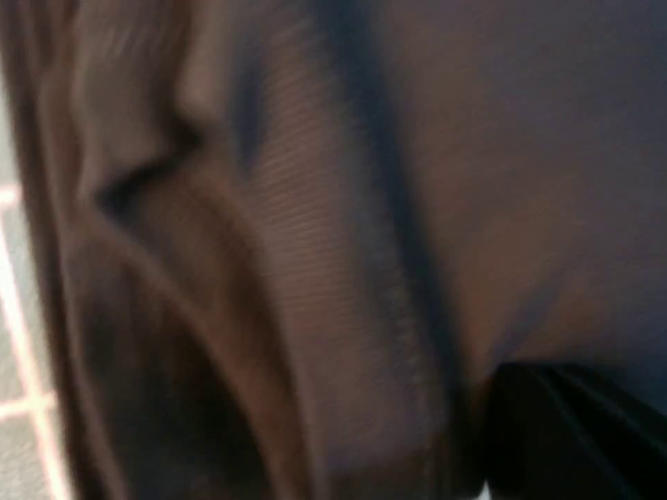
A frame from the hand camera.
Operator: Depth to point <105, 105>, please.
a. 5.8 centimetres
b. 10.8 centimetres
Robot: b
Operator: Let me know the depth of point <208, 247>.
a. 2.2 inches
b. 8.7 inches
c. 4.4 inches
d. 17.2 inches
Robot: c
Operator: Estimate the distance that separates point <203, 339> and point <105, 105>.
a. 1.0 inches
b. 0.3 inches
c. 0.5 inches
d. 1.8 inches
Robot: d
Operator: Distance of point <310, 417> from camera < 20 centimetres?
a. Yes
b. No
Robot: a
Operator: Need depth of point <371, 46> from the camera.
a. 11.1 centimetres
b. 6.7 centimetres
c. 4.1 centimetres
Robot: a
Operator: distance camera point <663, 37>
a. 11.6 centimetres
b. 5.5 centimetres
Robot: a
